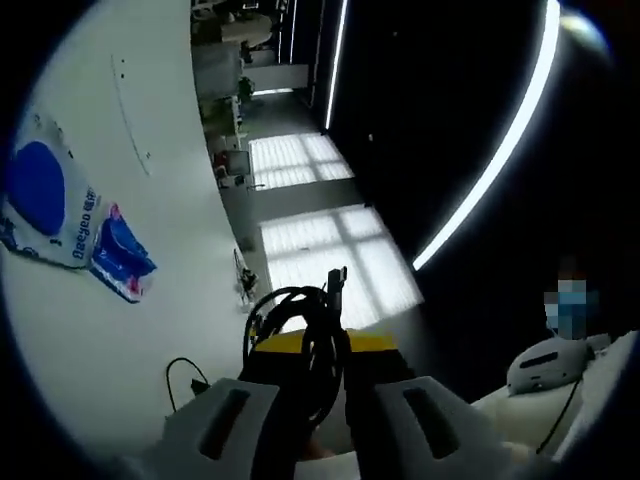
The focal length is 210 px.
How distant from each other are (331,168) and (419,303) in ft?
9.11

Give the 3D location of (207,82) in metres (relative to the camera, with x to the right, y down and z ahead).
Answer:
(-0.839, -1.085, 0.997)

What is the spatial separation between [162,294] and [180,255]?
162 millimetres

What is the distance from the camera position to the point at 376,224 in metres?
3.19

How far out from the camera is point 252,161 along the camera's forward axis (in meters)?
3.57

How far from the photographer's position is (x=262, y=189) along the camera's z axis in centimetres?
320.2

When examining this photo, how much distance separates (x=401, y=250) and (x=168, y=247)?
296.7cm

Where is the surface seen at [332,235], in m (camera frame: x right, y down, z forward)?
(0.074, -0.025, 2.945)

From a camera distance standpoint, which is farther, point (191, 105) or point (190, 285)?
point (191, 105)

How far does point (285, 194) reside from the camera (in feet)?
10.57

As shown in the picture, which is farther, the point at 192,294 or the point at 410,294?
the point at 410,294

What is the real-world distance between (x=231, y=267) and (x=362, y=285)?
5.908 feet

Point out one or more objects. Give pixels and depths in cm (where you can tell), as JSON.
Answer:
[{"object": "coiled black cable", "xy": [301, 322]}, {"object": "white table", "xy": [185, 220], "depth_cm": 52.9}]

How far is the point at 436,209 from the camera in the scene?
7.606 ft

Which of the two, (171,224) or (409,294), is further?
(409,294)

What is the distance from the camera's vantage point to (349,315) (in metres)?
2.32

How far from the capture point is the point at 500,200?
4.945 ft

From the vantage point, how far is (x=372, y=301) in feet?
8.04
